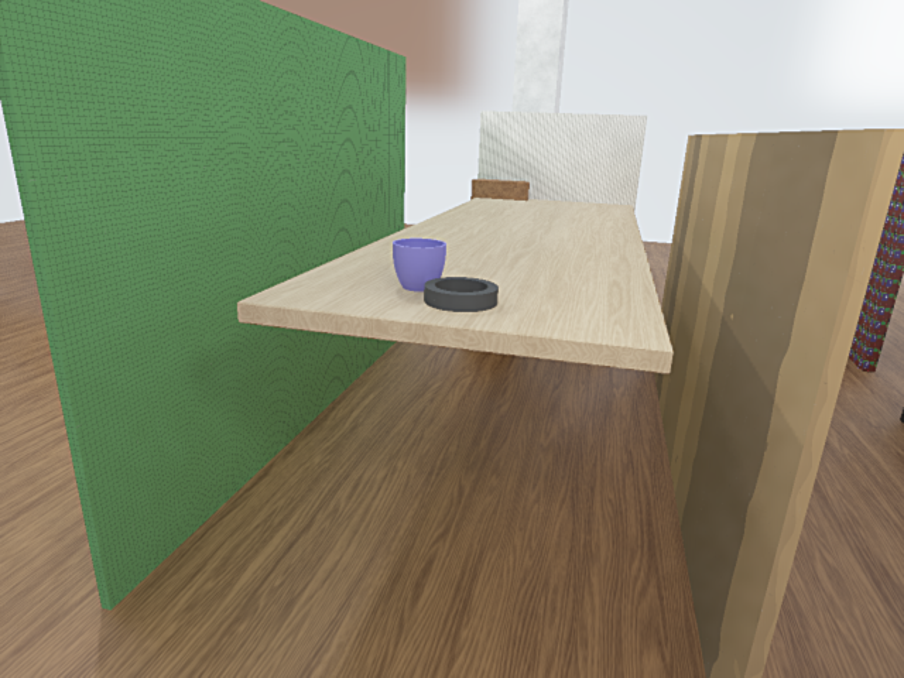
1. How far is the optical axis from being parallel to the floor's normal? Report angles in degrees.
71 degrees
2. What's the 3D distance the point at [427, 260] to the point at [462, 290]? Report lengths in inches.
2.7 in
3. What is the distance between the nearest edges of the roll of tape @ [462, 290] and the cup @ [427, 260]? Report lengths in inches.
0.4 in
